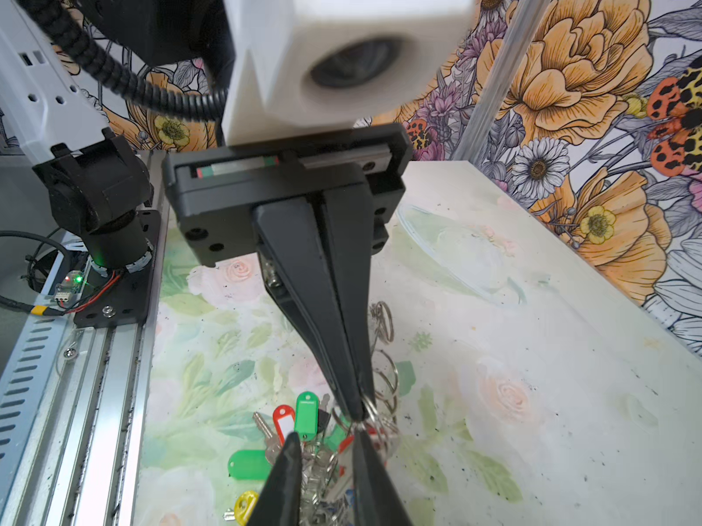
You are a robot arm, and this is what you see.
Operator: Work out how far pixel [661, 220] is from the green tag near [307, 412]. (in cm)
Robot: 61.8
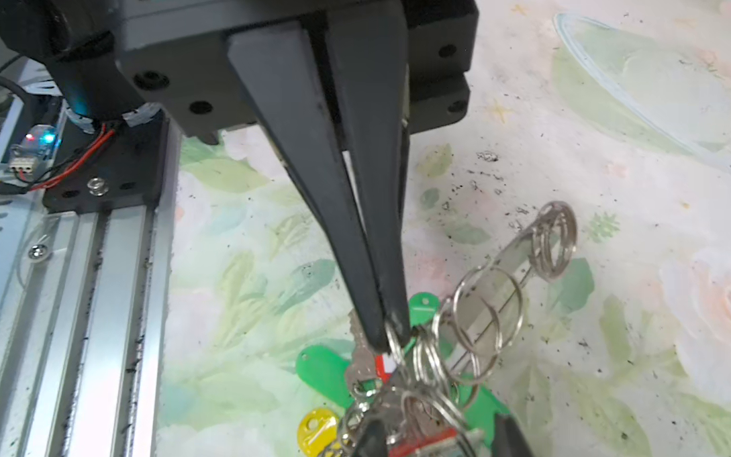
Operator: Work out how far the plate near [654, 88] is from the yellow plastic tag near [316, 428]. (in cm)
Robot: 43.6
